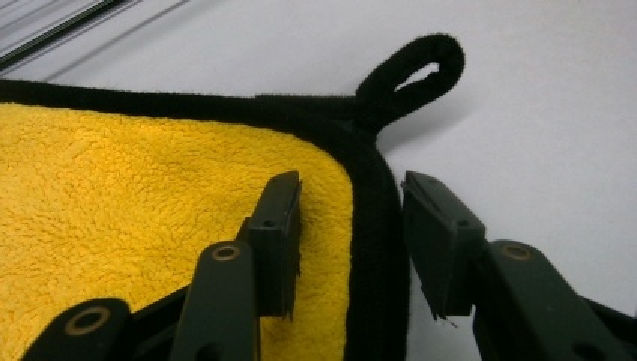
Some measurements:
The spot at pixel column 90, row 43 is 0 mm above the table.
